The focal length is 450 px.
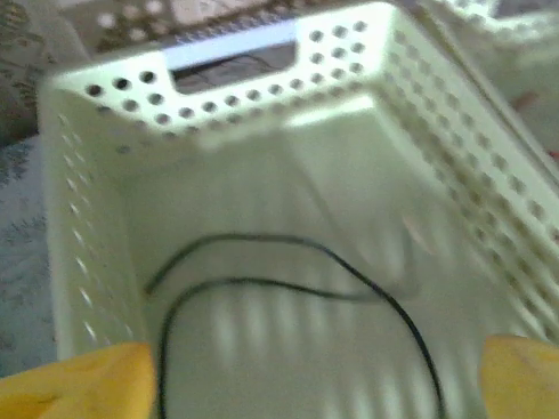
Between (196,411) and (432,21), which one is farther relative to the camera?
(432,21)

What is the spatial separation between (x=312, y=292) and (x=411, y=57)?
0.153 m

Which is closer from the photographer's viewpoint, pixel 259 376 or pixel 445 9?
pixel 259 376

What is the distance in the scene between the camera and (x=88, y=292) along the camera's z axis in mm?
191

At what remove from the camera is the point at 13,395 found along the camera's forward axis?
0.247ft

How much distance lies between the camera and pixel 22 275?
0.871 ft

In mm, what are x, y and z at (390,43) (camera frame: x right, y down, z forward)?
(71, -106, 278)

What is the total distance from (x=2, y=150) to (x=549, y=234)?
34.1cm

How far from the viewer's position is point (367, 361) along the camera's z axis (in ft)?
0.756

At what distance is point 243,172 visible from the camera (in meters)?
0.296

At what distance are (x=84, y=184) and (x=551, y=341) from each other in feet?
0.831

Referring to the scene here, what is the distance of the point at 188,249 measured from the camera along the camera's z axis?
266 millimetres

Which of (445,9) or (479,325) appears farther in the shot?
(445,9)

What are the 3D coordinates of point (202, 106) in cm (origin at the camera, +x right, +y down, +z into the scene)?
(-4.9, -6.5, 28.4)

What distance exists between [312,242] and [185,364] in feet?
0.317

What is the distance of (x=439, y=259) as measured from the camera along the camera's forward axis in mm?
258

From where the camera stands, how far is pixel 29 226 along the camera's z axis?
11.12 inches
